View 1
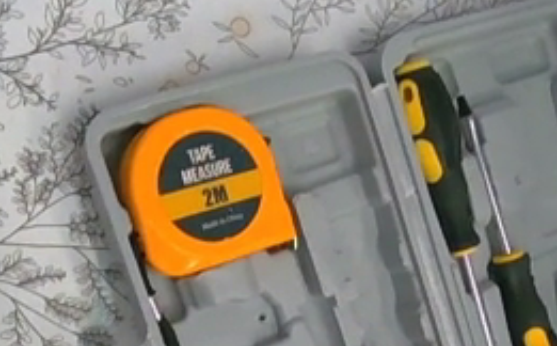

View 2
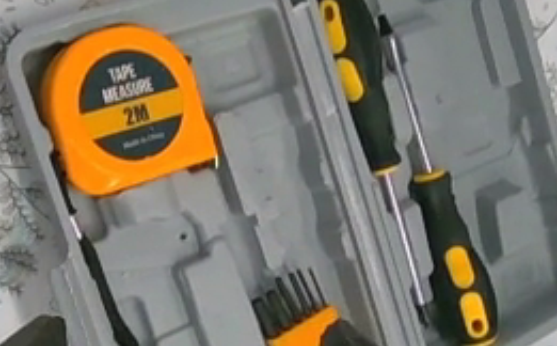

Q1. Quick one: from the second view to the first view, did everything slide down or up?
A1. down

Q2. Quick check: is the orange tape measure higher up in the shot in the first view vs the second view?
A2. no

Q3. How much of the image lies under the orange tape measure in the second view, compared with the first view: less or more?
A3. more

